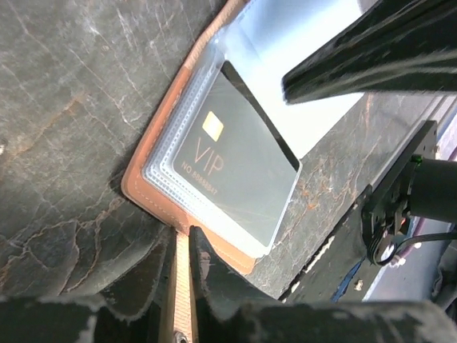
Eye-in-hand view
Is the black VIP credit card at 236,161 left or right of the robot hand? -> right
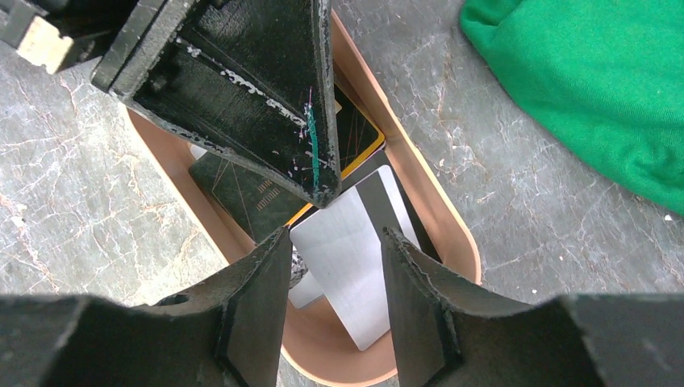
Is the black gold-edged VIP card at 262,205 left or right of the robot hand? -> left
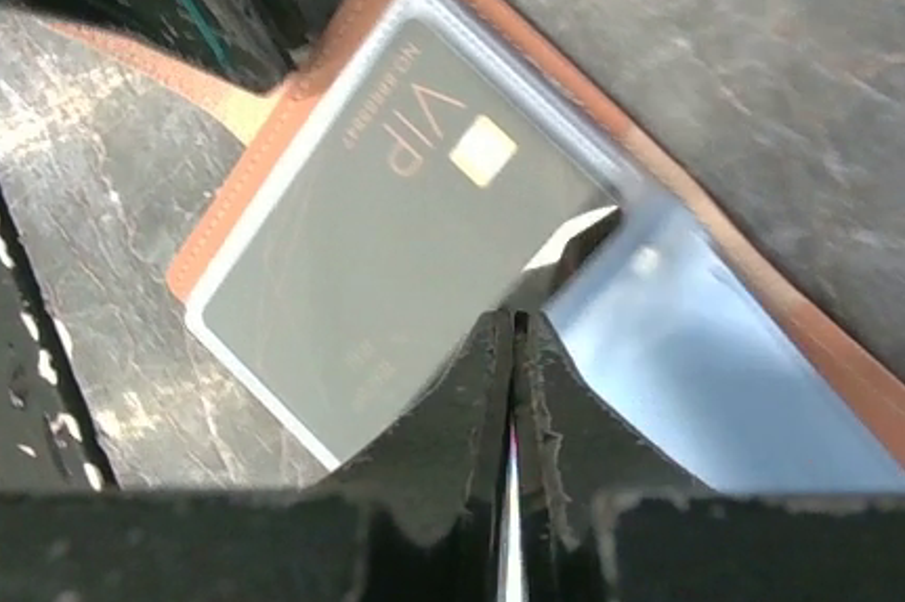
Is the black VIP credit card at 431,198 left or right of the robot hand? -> left
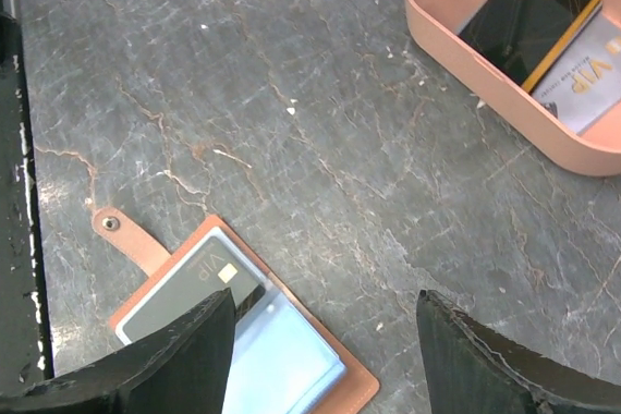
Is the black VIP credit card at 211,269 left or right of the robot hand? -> left
